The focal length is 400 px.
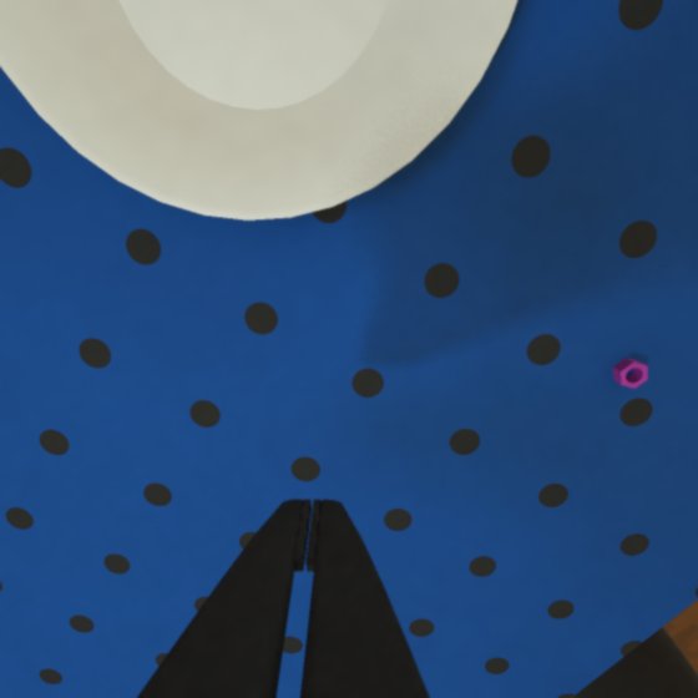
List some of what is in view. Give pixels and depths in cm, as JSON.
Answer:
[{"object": "nut", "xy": [635, 378], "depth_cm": 15.3}]

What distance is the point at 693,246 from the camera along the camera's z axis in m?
0.140

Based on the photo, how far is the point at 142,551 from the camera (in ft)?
0.625

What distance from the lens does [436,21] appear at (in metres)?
0.110

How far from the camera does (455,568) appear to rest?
18.9cm

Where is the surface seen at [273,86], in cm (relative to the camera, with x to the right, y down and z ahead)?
(-2.3, -8.1, 12.4)

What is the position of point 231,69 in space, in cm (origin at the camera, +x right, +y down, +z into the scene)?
(-3.6, -8.6, 12.3)

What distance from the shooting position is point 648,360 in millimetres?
154

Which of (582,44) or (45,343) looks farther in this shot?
(45,343)

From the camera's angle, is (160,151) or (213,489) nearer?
(160,151)

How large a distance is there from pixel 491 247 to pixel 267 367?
95 millimetres

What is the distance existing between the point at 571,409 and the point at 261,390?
4.95 inches

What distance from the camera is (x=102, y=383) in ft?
0.533

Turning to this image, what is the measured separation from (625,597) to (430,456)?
125mm

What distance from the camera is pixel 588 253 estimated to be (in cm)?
14.2

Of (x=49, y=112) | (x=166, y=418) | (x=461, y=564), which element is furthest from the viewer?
(x=461, y=564)

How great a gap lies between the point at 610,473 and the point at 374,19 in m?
0.190

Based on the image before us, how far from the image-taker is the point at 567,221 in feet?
0.454
